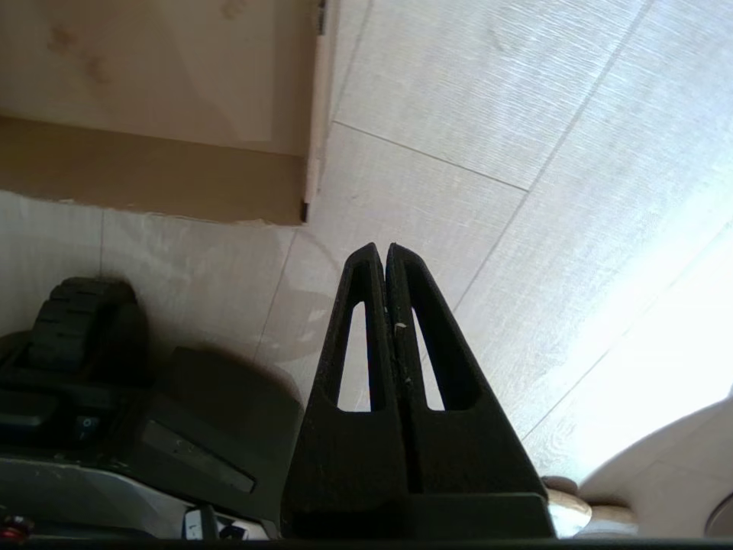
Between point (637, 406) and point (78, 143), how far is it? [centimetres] 70.7 centimetres.
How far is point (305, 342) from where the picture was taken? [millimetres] 612 millimetres.
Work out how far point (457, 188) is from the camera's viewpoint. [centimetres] 48.4 centimetres.
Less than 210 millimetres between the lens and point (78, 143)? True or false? False.
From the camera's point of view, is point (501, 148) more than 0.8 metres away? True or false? False.
